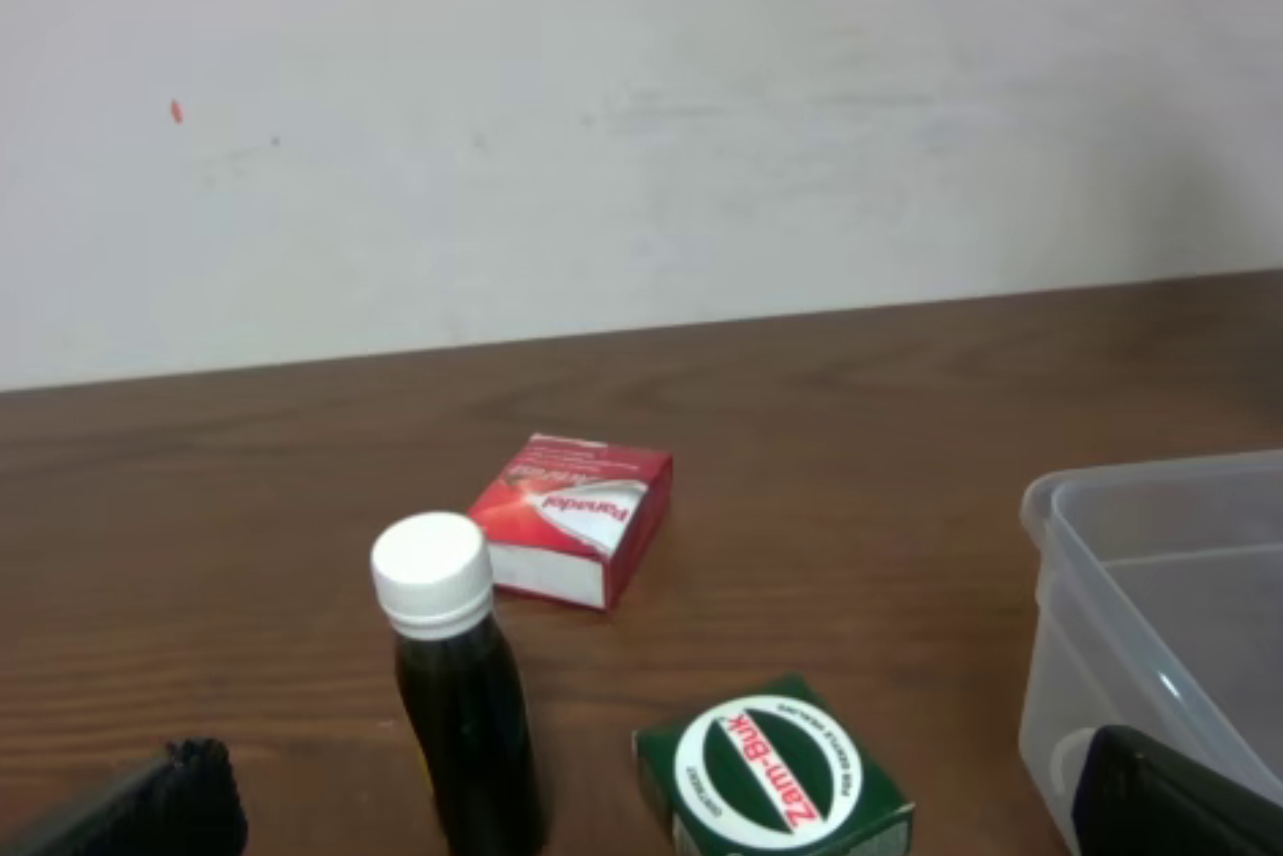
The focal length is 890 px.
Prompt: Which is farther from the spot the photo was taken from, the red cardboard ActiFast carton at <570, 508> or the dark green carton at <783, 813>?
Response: red cardboard ActiFast carton

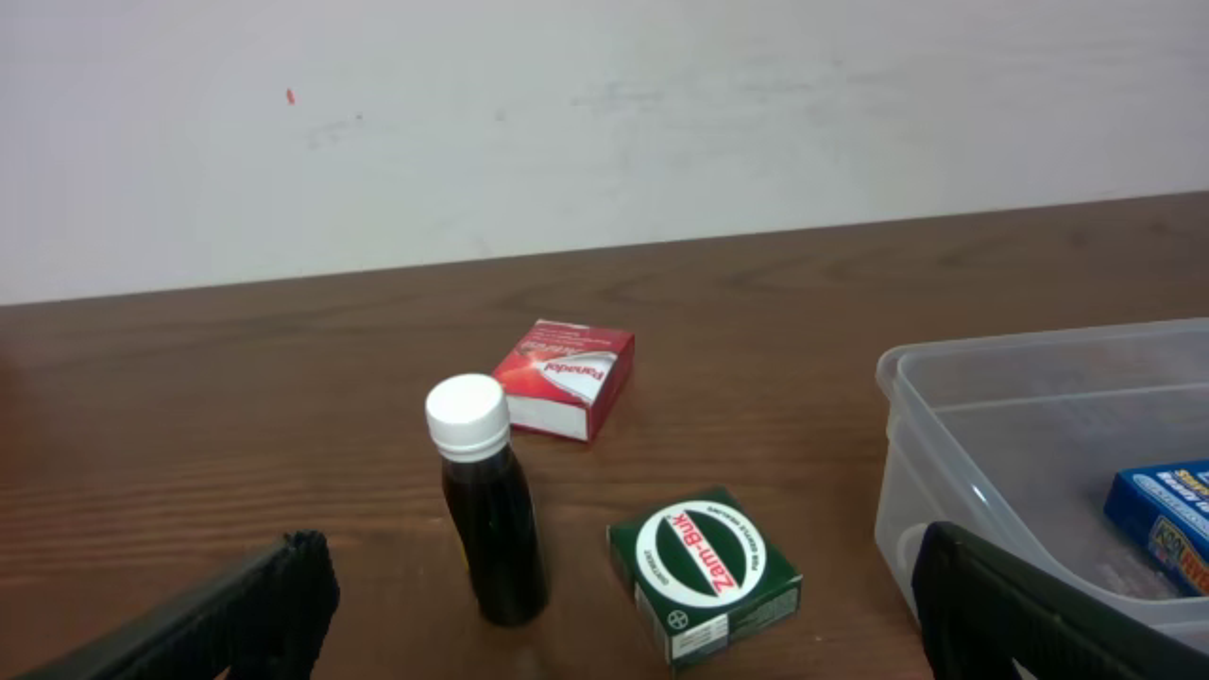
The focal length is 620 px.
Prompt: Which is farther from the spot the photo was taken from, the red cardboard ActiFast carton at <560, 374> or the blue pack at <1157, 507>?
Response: red cardboard ActiFast carton

